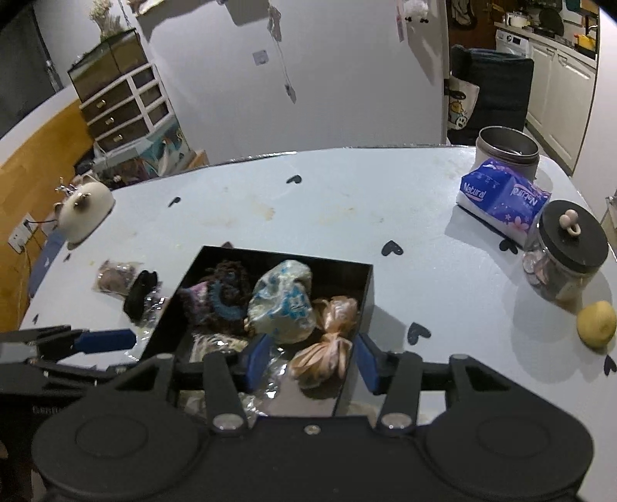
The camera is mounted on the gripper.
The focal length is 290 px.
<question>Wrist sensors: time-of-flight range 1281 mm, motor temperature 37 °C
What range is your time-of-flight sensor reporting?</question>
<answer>My time-of-flight sensor is reporting 1281 mm.</answer>
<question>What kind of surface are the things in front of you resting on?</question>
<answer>They are on a white table decorated with small black hearts.</answer>
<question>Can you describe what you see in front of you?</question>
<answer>A dark open box holding bunched-up fabric items and clear plastic sits between my black gripper's blue-tipped fingers, with a jar, a metal canister, a soft plastic pack and a yellowish round object around it.</answer>
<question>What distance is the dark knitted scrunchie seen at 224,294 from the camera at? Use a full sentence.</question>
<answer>The dark knitted scrunchie seen at 224,294 appears at a camera distance of 28.6 centimetres.</answer>
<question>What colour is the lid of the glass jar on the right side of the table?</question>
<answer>Black</answer>
